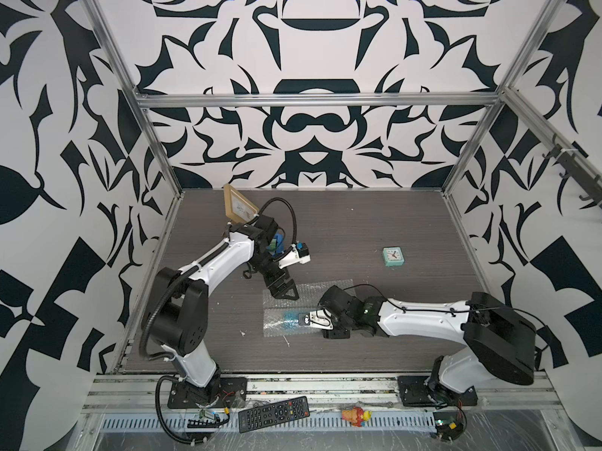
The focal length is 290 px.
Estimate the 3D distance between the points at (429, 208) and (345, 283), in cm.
53.4
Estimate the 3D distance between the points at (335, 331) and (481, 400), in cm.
41.2
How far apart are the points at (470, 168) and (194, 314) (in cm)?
114.2
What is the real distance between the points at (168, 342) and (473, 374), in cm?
56.0
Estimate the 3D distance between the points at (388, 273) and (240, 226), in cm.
57.7
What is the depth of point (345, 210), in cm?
116.7
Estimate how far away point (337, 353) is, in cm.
81.9
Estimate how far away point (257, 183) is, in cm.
124.2
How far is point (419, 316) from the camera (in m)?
0.537
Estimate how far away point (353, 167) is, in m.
1.198
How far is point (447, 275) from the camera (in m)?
0.992
